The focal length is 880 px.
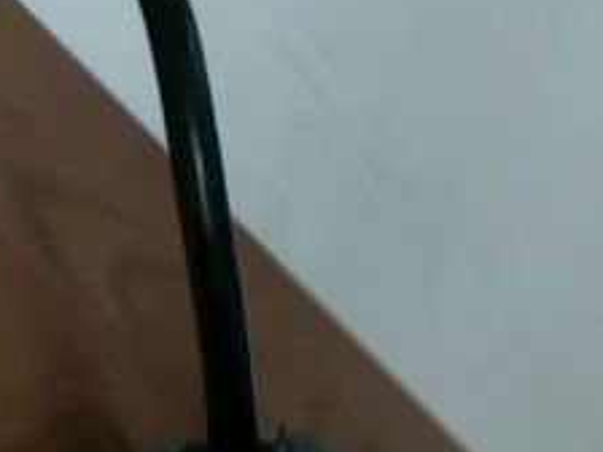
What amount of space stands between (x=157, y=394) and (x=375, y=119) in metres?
0.24

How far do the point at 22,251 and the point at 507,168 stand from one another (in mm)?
316

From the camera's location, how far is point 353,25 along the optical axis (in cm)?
50.9

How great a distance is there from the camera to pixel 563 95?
1.723 ft

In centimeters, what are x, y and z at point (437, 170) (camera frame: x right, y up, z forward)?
(9.1, 3.8, 60.4)

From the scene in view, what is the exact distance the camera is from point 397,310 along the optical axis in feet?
2.50

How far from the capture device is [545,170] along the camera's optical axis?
1.916 ft

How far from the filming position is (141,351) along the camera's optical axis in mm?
594

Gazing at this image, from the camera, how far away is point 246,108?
588 mm

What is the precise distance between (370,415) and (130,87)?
39.6cm

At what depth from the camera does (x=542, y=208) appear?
24.24 inches

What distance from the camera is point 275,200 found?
2.187ft

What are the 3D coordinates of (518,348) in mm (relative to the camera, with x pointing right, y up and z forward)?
(184, -104, 777)

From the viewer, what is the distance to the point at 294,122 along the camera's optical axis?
0.59m

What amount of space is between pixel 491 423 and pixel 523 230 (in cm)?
33.4

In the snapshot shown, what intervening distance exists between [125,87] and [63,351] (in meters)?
0.18

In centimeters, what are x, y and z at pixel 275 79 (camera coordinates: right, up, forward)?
(-1.7, 9.4, 55.7)

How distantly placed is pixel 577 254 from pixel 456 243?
0.280ft
